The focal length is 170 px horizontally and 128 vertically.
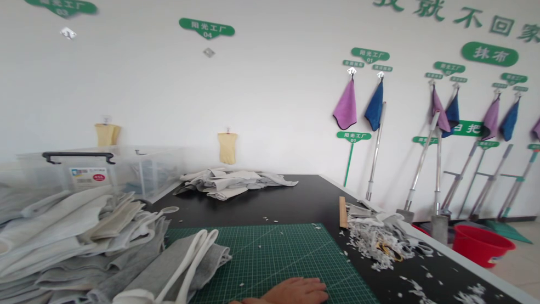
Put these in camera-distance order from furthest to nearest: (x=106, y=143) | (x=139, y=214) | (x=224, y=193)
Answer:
(x=106, y=143)
(x=224, y=193)
(x=139, y=214)

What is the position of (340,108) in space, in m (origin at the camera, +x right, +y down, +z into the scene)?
(0.554, -0.447, 1.309)

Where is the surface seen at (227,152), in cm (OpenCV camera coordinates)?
(-31.8, 0.4, 132.8)

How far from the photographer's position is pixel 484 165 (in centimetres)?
193.2

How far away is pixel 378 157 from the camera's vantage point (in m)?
1.444

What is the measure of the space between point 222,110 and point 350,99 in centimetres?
95.8

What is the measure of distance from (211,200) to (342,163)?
44.70 inches

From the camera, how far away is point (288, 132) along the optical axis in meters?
1.302

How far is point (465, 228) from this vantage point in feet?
4.337

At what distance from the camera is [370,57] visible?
1247mm

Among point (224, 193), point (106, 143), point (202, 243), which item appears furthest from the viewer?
point (106, 143)

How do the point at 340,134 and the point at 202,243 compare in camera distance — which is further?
the point at 340,134

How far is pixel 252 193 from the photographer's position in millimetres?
1021

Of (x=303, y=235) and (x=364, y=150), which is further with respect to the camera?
(x=364, y=150)

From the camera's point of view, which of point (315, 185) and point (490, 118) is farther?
point (490, 118)

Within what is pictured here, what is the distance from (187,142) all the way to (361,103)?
1370mm

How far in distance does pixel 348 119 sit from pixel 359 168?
59.5cm

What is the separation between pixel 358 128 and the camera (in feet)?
4.469

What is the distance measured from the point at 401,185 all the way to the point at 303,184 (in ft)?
3.745

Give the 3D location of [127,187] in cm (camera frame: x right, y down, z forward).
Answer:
(-70.3, 23.7, 88.6)

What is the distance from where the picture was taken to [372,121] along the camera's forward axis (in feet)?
4.374

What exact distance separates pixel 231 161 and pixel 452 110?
2046 mm

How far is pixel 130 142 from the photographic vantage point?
1.228 meters
